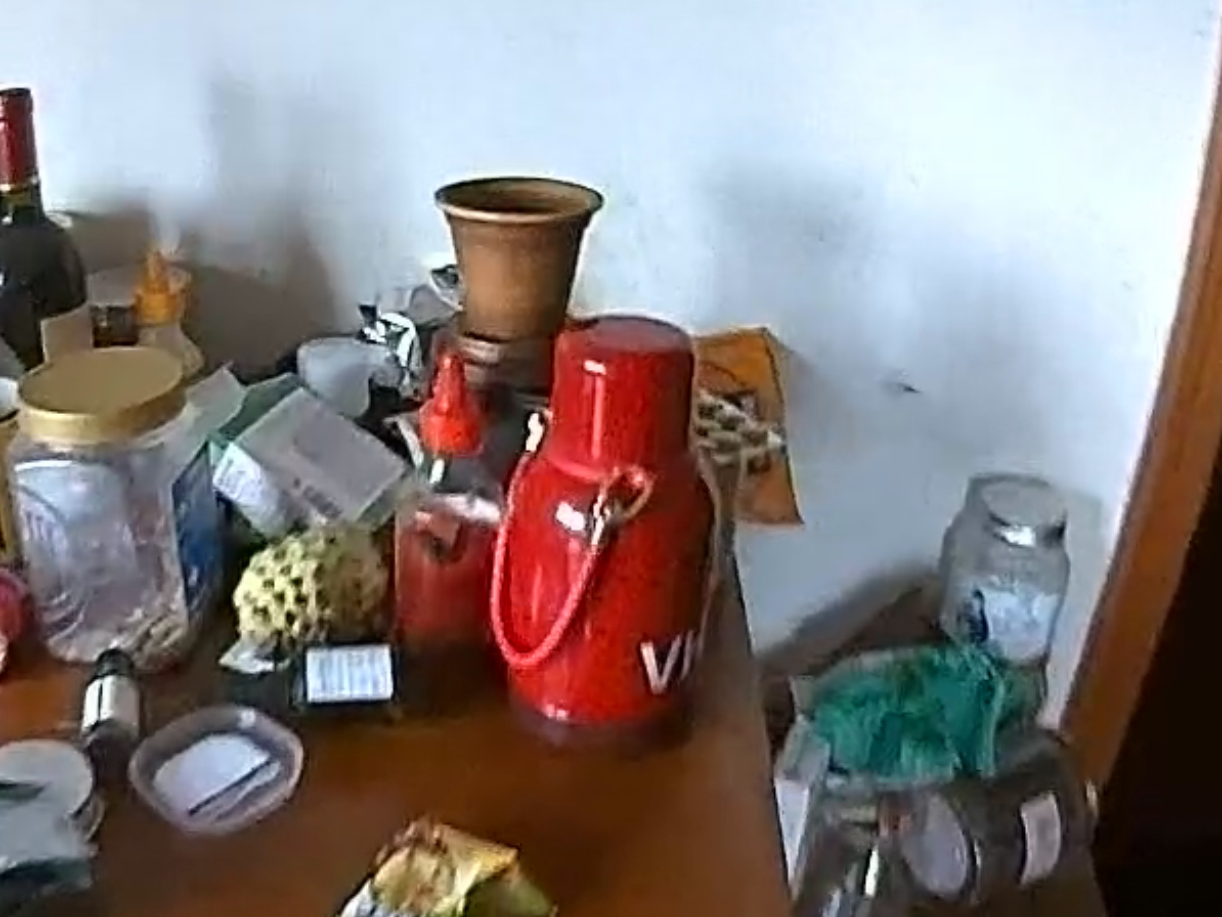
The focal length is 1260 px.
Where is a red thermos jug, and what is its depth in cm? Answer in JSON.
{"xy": [613, 525], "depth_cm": 52.6}
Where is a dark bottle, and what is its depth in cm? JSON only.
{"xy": [31, 275], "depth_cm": 66.2}
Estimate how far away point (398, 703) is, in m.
0.61
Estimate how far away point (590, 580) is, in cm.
53.9
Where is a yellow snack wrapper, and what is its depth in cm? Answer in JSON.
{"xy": [430, 893], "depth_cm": 49.9}
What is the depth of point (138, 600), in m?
0.64
